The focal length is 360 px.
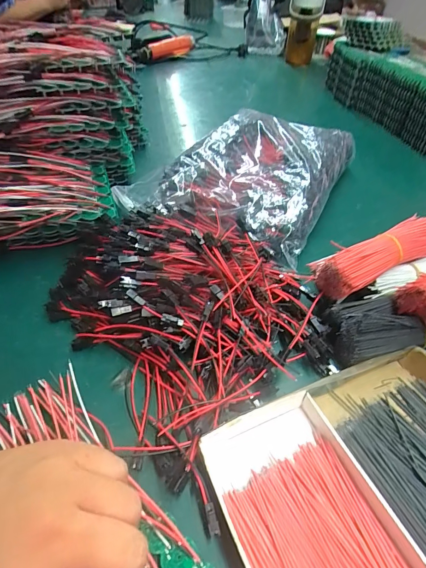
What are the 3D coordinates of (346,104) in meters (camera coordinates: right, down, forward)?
(0.285, -0.384, 0.761)

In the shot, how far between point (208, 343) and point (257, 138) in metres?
0.356

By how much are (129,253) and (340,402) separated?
0.723ft

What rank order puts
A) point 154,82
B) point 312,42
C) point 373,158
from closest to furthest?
point 373,158
point 154,82
point 312,42

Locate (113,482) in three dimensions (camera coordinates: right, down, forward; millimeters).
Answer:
(-51, 101, 181)

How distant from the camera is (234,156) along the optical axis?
0.497 metres

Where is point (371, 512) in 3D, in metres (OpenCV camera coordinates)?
(0.101, 0.146, 0.227)

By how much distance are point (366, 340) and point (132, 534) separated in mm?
219

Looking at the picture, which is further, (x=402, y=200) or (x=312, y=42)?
(x=312, y=42)

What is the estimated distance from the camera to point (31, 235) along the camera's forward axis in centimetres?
39.7

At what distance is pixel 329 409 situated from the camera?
0.275 m

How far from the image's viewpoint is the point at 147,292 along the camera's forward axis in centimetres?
31.6

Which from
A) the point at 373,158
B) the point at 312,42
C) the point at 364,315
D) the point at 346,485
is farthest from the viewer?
the point at 312,42

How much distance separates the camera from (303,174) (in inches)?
17.93

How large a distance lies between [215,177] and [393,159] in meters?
0.345

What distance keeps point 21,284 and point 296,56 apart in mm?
984

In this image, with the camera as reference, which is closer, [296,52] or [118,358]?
[118,358]

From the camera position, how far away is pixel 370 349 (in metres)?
0.295

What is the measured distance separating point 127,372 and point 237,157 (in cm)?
33.6

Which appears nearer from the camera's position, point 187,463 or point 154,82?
point 187,463

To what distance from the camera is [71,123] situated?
0.432 meters

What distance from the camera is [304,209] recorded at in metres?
0.421

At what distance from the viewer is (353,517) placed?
0.225 metres
